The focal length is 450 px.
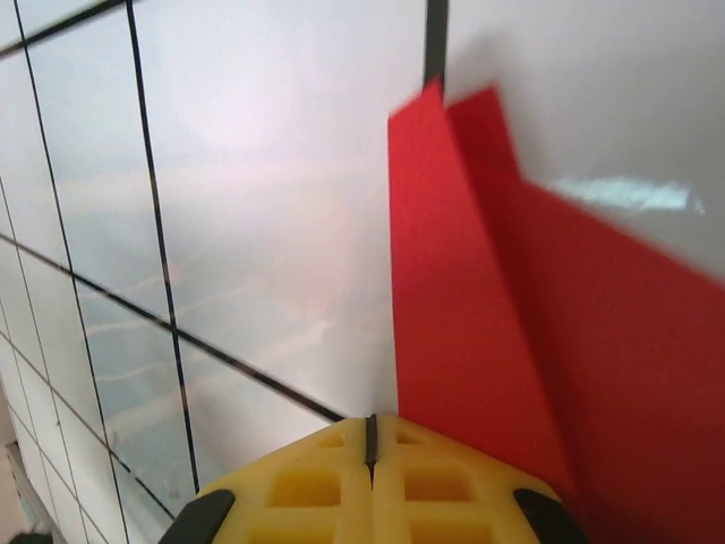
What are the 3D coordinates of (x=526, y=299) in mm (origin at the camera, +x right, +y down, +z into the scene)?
(24, 3, 66)

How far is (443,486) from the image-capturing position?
0.07 metres

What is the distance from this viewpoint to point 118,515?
26.6 centimetres

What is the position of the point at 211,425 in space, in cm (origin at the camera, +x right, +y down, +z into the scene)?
(-5.1, 5.0, 15.0)

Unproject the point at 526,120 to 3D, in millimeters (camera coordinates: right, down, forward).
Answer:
(23, -21, 61)

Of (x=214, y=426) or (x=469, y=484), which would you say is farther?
(x=214, y=426)

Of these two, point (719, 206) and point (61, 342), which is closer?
point (719, 206)

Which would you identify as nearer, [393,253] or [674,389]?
[674,389]

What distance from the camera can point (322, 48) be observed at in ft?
0.27

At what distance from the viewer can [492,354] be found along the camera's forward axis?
2.82 inches

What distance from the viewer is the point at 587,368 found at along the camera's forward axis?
6.3 cm

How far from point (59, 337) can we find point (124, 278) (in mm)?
126

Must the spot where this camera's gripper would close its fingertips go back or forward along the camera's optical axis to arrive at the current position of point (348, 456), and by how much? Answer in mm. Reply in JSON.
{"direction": "back", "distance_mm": 20}

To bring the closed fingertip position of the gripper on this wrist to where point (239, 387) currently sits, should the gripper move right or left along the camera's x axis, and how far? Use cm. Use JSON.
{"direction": "left", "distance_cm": 3.8}

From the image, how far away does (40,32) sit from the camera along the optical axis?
0.557ft

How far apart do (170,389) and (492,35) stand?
15.7 centimetres

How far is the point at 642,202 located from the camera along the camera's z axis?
54 millimetres

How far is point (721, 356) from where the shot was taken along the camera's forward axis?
0.172 feet

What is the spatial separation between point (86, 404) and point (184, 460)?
0.386 feet

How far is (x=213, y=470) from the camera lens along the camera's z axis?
0.16 metres

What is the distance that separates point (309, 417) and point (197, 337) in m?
0.05

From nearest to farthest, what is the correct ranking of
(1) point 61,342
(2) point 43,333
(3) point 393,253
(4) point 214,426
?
(3) point 393,253, (4) point 214,426, (1) point 61,342, (2) point 43,333

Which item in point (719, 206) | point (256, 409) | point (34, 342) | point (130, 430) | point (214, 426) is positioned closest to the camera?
point (719, 206)

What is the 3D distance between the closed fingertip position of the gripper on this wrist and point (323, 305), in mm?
30

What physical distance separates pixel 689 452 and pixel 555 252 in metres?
0.03

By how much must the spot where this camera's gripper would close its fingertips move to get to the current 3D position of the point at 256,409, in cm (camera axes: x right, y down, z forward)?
(-3.2, 0.4, 3.4)
